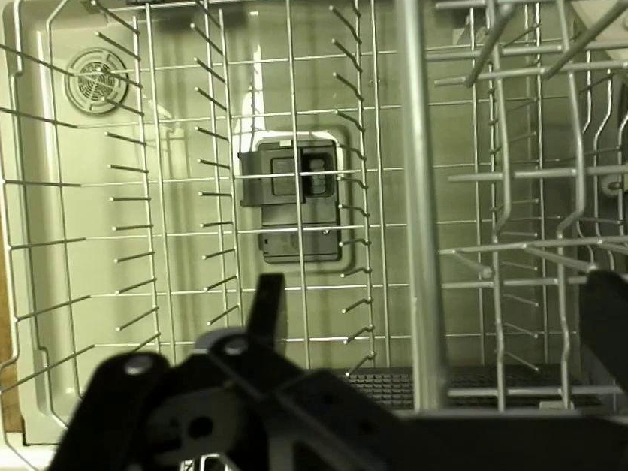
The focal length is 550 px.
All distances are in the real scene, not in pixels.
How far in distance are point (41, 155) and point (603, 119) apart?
67.0cm

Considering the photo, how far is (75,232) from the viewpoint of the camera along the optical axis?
70.4 cm

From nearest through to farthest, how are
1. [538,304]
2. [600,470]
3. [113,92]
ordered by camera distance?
[600,470]
[538,304]
[113,92]

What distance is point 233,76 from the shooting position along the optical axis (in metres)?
0.662

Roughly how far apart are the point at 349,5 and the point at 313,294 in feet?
1.114

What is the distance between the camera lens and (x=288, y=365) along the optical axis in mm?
108

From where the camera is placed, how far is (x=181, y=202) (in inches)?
26.87

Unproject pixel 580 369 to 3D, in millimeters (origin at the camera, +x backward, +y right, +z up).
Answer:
(-609, 301, -151)

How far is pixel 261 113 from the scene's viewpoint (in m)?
0.662

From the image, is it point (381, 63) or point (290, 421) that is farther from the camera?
point (381, 63)

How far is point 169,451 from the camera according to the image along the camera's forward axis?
0.367 ft

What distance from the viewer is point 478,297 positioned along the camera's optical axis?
636 mm

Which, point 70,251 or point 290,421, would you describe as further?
point 70,251

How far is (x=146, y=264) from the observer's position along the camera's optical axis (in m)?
0.692

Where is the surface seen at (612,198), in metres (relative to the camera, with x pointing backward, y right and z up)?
(-0.591, 0.327, 0.040)

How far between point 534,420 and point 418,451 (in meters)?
0.031

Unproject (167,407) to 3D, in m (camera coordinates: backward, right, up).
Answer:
(-0.106, -0.028, -0.033)

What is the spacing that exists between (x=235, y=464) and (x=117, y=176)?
2.083 ft

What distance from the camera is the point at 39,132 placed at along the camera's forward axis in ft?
2.311

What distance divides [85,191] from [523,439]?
27.31 inches

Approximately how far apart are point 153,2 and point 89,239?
275mm

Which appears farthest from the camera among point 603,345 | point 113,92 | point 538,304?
point 113,92

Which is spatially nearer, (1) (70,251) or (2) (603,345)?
(2) (603,345)
